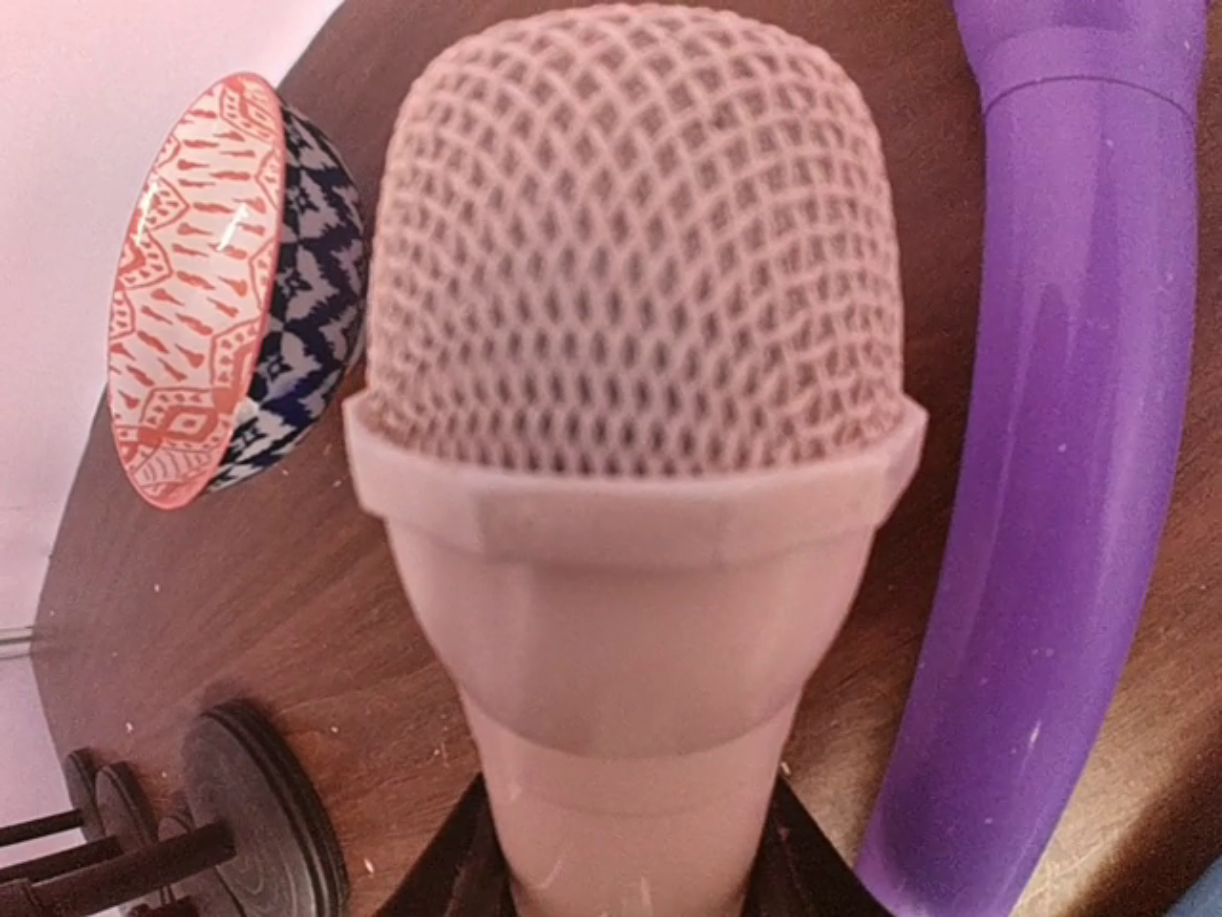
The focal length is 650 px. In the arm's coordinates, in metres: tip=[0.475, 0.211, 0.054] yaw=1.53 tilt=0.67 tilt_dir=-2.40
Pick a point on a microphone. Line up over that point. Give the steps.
Microphone: at (638, 434)
Going straight down, the gripper lands at: (723, 721)
Offset right in the image ≈ 0.024 m (as if seen from straight overhead; perspective puts the point's pixel left of the landing spot)
Offset up in the image ≈ 0.054 m
Image right, in the arm's axes = (cos(yaw), sin(yaw)) = (cos(1.53), sin(1.53)) = (0.041, 0.999)
Image up, in the arm's axes = (-sin(yaw), cos(yaw)) = (-0.999, 0.041)
Move = offset right * image right + offset up * image up = 0.024 * (0.041, 0.999) + 0.054 * (-0.999, 0.041) = (-0.053, 0.026) m
Target = tip + move = (0.475, 0.211) + (-0.053, 0.026) = (0.422, 0.237) m
Length of the move = sqrt((-0.053)^2 + 0.026^2) = 0.059 m
Lined up before moving (within 0.02 m)? 0.059 >= 0.02, so no
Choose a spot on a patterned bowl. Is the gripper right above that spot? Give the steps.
Patterned bowl: at (239, 285)
Going straight down, the gripper lands at: (723, 721)
Offset right in the image ≈ -0.156 m
Offset up in the image ≈ 0.118 m
Image right, in the arm's axes = (cos(yaw), sin(yaw)) = (cos(1.53), sin(1.53)) = (0.041, 0.999)
Image up, in the arm's axes = (-sin(yaw), cos(yaw)) = (-0.999, 0.041)
Move = offset right * image right + offset up * image up = -0.156 * (0.041, 0.999) + 0.118 * (-0.999, 0.041) = (-0.124, -0.151) m
Target = tip + move = (0.475, 0.211) + (-0.124, -0.151) = (0.351, 0.060) m
Length of the move = sqrt((-0.124)^2 + (-0.151)^2) = 0.195 m
Lined up (within 0.02 m)? 0.195 >= 0.02, so no
